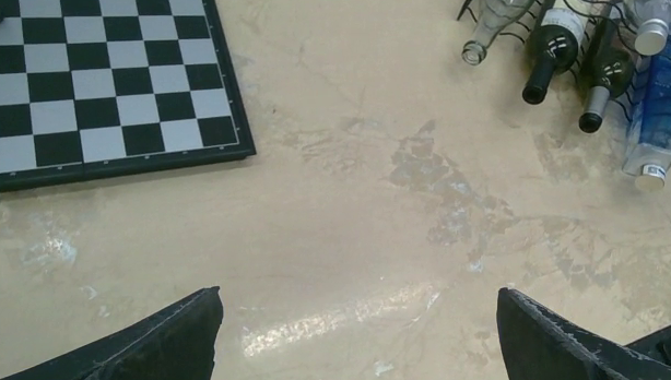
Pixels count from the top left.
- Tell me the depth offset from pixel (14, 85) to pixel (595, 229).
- Measured from the camera, pixel (595, 229) sits behind pixel (14, 85) by 98 mm.
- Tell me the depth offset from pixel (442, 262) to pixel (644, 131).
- Measured from the camera, pixel (644, 131) sits behind pixel (442, 262) by 90 mm.
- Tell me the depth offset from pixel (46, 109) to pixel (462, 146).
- Measured from the camera, pixel (462, 146) sits behind pixel (46, 109) by 120 mm.
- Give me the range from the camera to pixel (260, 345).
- The camera sees pixel (260, 345) at a depth of 436 mm.
